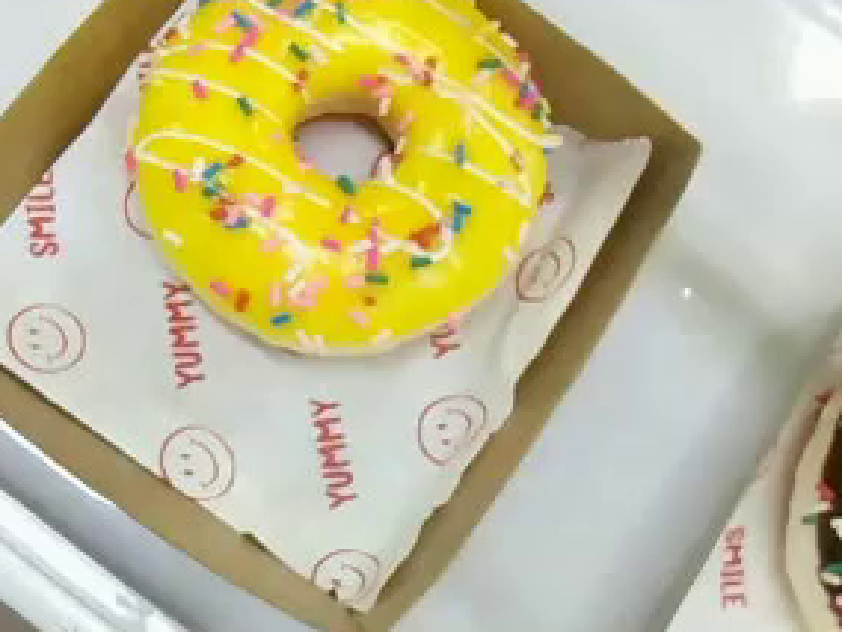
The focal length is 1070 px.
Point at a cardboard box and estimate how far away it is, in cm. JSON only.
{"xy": [588, 93], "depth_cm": 24.2}
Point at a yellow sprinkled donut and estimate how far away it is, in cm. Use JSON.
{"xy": [312, 262], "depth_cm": 22.0}
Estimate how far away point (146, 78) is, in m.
0.231
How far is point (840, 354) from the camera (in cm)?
24.2
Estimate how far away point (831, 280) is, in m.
0.268
